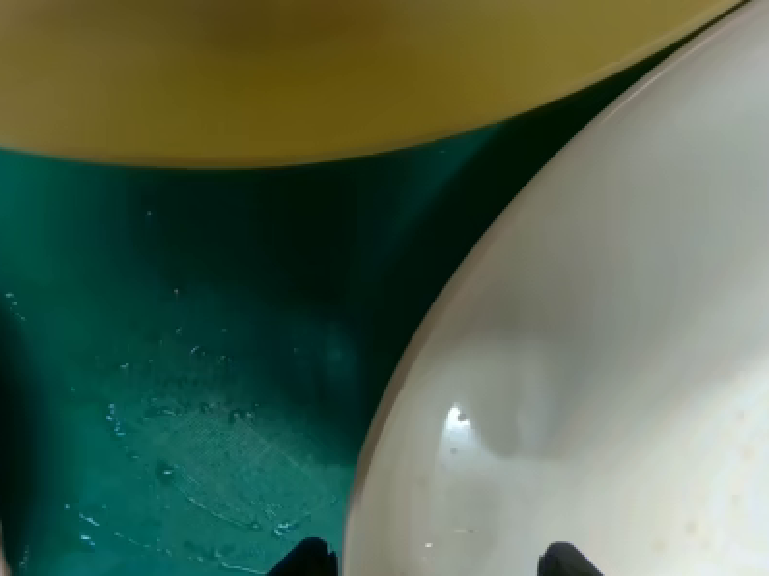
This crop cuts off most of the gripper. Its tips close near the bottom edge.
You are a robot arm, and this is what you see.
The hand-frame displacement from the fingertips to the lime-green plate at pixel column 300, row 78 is 1.6 cm left, 6.8 cm up and 1.3 cm forward.
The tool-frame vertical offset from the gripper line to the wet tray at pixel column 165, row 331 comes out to 3.3 cm up.
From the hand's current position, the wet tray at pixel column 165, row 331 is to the left.
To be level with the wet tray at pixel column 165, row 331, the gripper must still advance 1.5 cm.
